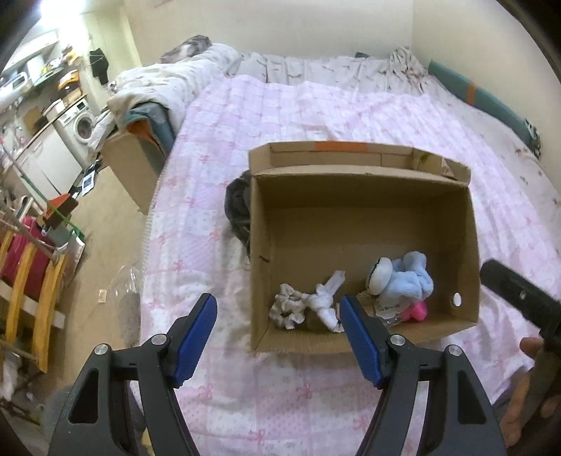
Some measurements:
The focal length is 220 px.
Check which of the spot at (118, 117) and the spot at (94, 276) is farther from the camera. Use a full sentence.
Between the spot at (118, 117) and the spot at (94, 276), the greater distance from the camera belongs to the spot at (94, 276).
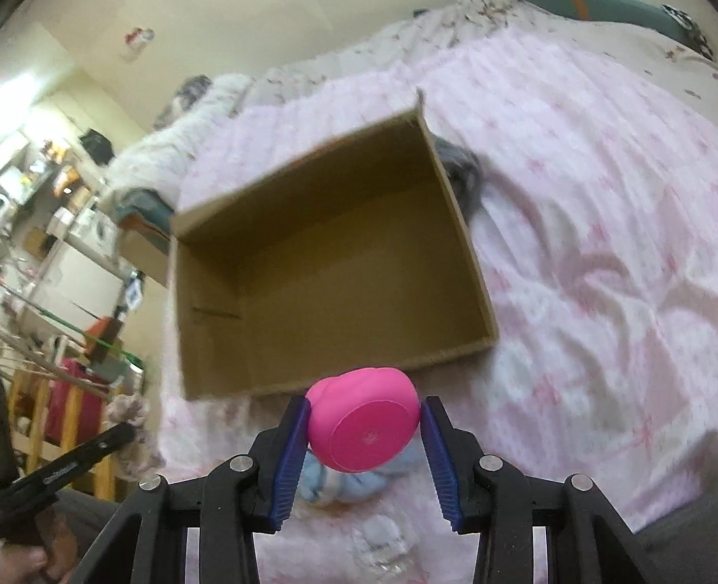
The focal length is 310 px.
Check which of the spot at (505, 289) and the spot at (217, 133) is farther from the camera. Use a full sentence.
Between the spot at (505, 289) and the spot at (217, 133), the greater distance from the camera belongs to the spot at (217, 133).
